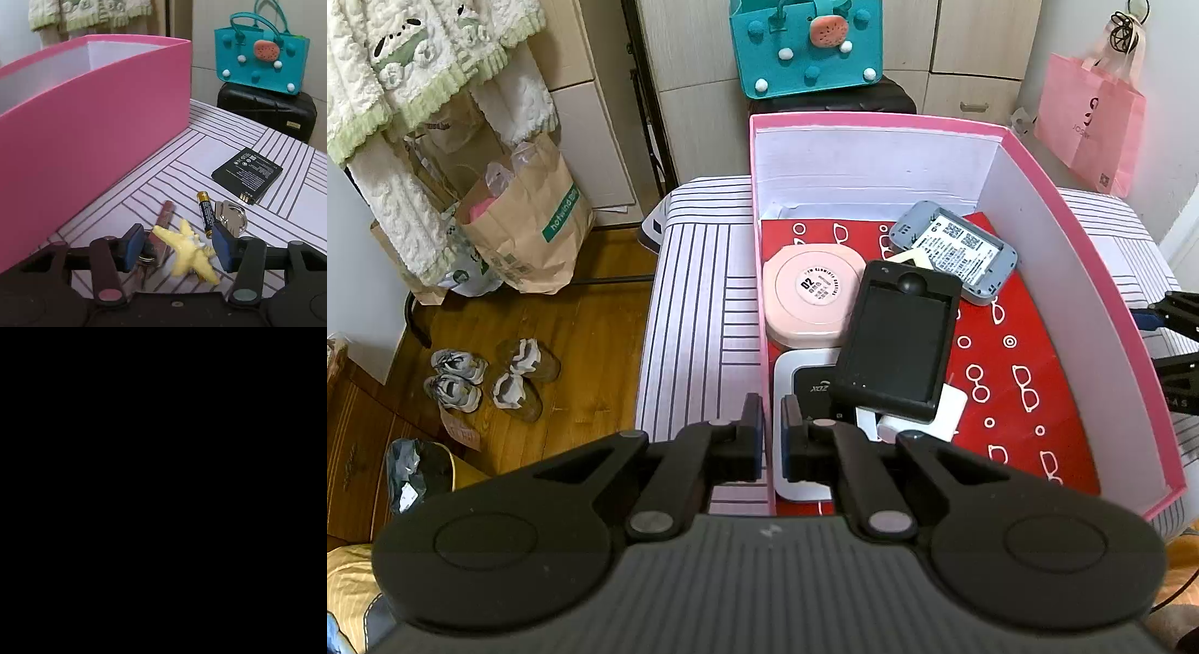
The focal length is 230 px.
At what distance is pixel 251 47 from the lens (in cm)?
65.4

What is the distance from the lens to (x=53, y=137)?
0.476 ft

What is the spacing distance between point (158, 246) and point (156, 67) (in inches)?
6.16

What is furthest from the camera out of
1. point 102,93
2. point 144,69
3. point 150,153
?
point 150,153

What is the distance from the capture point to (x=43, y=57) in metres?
0.288

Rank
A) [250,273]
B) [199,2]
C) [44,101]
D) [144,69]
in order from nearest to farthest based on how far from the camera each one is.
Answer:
1. [250,273]
2. [44,101]
3. [144,69]
4. [199,2]

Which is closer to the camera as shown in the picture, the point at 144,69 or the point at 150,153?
the point at 144,69

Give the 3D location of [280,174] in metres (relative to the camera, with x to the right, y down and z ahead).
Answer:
(0.127, 0.011, 0.224)

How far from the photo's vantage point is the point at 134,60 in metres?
0.175

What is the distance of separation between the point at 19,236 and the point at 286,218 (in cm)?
22.9

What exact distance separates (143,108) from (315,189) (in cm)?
19.9

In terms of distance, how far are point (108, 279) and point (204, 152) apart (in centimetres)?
21.1

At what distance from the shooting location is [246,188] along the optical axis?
20.3 cm

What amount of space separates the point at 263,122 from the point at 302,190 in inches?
23.45

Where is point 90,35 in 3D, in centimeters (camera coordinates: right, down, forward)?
(-12.2, -21.3, 32.0)

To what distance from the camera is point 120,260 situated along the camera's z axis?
0.089 metres

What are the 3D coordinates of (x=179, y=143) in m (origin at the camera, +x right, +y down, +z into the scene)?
(0.019, -0.024, 0.271)

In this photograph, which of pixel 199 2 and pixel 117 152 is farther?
pixel 199 2

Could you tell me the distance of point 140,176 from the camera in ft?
0.762

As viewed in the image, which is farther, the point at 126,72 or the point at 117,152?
the point at 117,152

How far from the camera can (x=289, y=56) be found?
60.2 cm

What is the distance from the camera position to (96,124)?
17.4 centimetres

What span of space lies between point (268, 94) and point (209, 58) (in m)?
0.364
